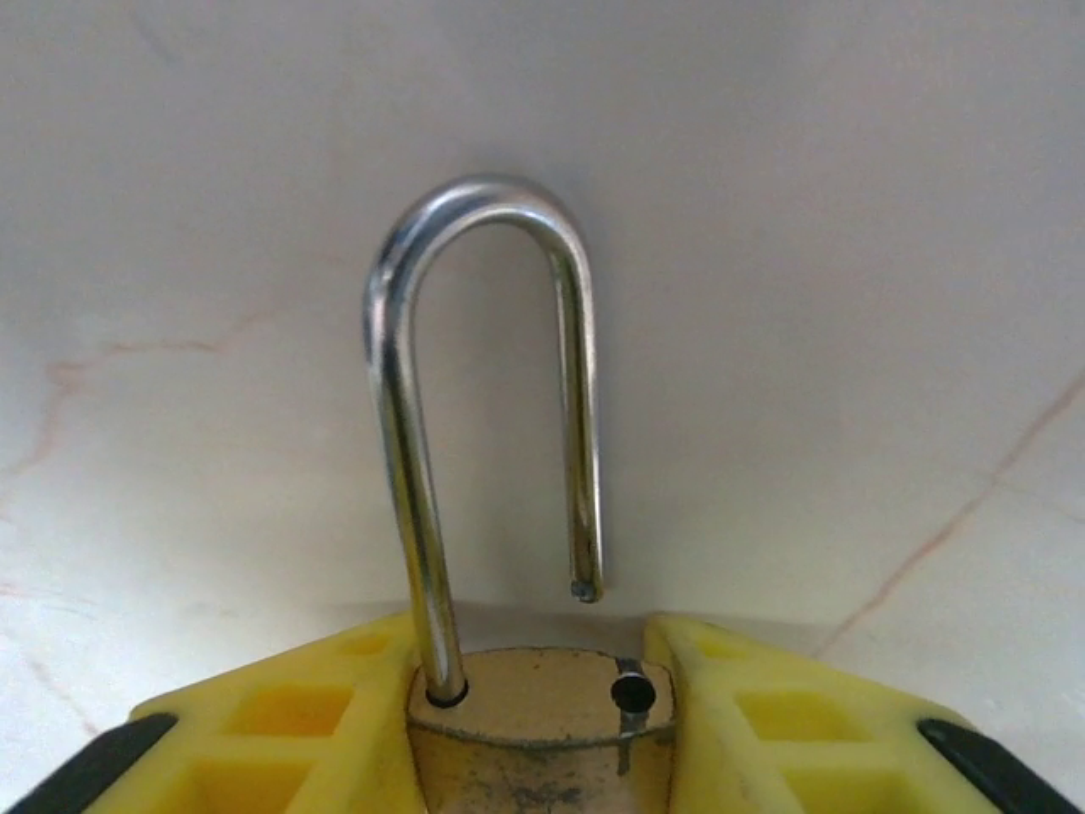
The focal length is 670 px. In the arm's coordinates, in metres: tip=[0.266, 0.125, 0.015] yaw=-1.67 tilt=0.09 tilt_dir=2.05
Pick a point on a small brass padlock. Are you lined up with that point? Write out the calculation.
Small brass padlock: pixel (543, 721)
Where the gripper would land: (548, 642)
Gap right in the picture ≈ 0.001 m
Gap up in the picture ≈ 0.012 m, after correcting for the viewing angle (in raw pixels, the point is below the landing spot)
Picture right, in the arm's axes = (cos(yaw), sin(yaw)) = (cos(-1.67), sin(-1.67)) = (-0.099, -0.995)
Picture up, in the arm's axes = (-sin(yaw), cos(yaw)) = (0.995, -0.099)
Move = gap right · picture right + gap up · picture up = 0.001 · (-0.099, -0.995) + 0.012 · (0.995, -0.099) = (0.012, -0.002) m
Goal = tip + move = (0.266, 0.125) + (0.012, -0.002) = (0.278, 0.123) m
Distance to move = √(0.012² + (-0.002)²) = 0.012 m
Lined up (within 0.02 m)? 0.012 < 0.02, so yes
